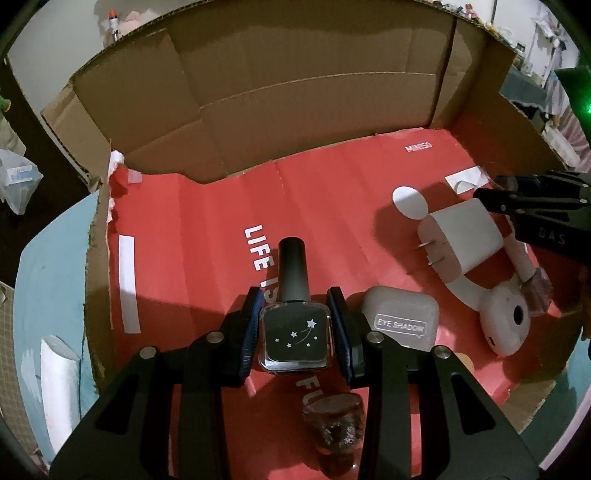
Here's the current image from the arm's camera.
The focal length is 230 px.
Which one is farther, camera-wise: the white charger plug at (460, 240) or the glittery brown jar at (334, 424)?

the white charger plug

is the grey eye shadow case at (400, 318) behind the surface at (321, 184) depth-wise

no

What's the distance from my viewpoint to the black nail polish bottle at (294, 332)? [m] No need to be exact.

0.10 m

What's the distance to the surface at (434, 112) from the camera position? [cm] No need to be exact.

18 cm

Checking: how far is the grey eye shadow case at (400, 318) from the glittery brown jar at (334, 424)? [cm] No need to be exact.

6 cm

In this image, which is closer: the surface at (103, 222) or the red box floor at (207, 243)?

the surface at (103, 222)

